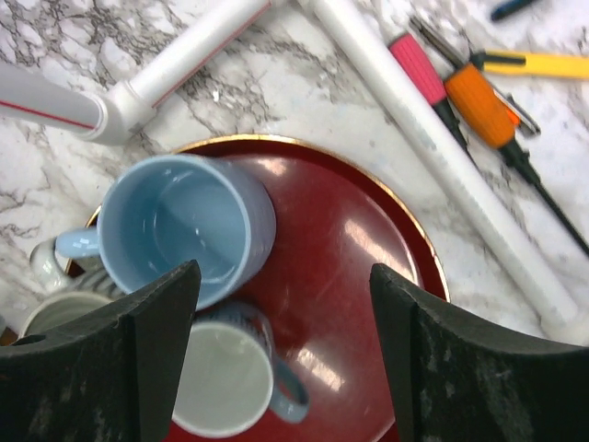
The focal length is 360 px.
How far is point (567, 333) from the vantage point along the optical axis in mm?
263

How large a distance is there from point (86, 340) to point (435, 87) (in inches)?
10.54

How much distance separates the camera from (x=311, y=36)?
0.28 metres

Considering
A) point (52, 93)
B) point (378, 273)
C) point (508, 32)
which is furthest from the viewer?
point (508, 32)

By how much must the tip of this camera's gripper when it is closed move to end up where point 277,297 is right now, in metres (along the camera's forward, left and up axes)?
(0.145, 0.010, -0.041)

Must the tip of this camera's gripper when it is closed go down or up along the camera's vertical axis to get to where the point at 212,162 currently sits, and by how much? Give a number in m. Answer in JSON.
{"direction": "up", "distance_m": 0.054}

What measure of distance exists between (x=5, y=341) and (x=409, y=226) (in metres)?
0.35

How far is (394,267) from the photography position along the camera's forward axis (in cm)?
28.9

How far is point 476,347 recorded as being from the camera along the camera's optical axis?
0.06 metres

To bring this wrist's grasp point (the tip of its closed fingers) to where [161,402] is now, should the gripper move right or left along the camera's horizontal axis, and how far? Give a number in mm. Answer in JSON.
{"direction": "left", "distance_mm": 36}

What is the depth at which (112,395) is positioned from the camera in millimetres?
81

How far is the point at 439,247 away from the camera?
0.29m

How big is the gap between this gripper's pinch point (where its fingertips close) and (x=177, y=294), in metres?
0.04

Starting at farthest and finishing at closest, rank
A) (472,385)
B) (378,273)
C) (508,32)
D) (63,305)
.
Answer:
(508,32)
(63,305)
(378,273)
(472,385)

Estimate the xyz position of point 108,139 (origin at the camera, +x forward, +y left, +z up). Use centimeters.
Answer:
(25.9, 13.7, 6.1)

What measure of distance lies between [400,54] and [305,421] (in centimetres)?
30.0

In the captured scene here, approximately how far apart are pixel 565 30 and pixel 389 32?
135 mm

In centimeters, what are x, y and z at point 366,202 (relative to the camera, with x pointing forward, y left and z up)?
(28.6, -5.5, 1.7)

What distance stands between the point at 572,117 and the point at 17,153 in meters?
0.45

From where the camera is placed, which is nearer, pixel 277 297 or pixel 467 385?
pixel 467 385

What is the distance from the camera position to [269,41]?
283 mm

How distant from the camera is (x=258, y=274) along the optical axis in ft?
0.96

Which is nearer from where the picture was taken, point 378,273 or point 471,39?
point 378,273

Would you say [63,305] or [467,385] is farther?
[63,305]

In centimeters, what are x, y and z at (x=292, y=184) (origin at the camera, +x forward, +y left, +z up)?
(28.7, 0.4, 3.1)

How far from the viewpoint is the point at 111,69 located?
0.947 feet

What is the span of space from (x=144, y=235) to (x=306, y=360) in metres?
0.16
